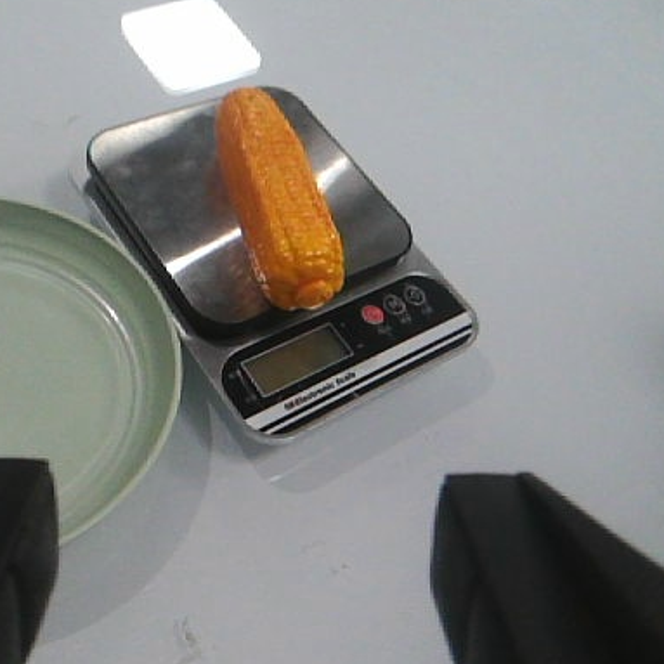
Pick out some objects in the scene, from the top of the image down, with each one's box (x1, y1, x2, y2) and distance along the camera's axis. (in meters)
- digital kitchen scale: [85, 88, 477, 442], 0.444 m
- orange toy corn: [217, 88, 345, 310], 0.386 m

